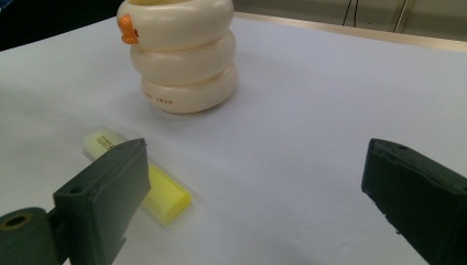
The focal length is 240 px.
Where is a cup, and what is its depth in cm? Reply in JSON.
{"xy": [184, 52], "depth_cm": 19.6}
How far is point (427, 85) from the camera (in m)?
0.244
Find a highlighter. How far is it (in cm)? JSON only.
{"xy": [156, 191], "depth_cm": 15.4}
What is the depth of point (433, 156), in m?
0.176
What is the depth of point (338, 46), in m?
0.328
